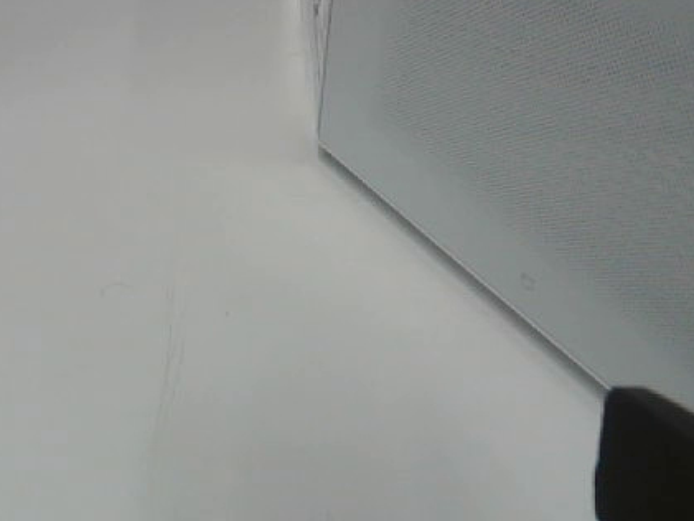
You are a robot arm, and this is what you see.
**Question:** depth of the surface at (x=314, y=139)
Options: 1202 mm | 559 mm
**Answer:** 559 mm

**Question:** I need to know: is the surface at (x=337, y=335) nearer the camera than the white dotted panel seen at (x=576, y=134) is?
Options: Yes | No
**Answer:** No

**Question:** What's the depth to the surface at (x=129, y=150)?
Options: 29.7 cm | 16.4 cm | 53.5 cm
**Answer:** 53.5 cm

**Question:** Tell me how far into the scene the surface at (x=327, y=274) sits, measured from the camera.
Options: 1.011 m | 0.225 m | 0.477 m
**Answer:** 0.477 m

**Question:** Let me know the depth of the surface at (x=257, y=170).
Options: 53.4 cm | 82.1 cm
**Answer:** 53.4 cm

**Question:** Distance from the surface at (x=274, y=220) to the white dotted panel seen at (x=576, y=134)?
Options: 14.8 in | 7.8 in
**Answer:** 7.8 in

